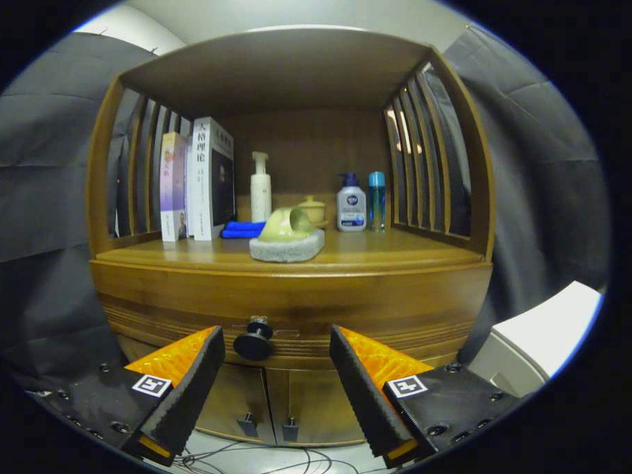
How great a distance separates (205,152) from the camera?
1.136ft

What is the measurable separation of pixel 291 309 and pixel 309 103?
540 mm

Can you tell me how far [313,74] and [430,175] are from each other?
1.038ft

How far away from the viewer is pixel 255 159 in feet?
1.483

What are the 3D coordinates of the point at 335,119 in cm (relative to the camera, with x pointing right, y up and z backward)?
(6.3, 35.7, -52.5)

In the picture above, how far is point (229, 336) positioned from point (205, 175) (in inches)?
12.02

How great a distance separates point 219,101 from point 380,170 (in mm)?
447

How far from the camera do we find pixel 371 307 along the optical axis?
8.55 inches

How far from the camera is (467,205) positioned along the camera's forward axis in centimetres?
26.8

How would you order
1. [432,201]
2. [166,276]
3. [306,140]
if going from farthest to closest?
[306,140], [432,201], [166,276]

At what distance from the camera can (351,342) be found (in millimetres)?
124

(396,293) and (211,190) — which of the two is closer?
(396,293)

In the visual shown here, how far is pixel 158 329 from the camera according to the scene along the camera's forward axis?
214 mm

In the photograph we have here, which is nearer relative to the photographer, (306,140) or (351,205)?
(351,205)

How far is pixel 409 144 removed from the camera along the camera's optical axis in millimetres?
407

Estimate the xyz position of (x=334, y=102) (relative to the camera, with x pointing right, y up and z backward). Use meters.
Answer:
(0.061, 0.387, -0.476)

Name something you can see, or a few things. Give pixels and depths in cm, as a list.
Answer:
- worktop [389, 249]: 29.3 cm
- shut drawer [292, 308]: 21.4 cm

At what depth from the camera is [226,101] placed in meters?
0.424
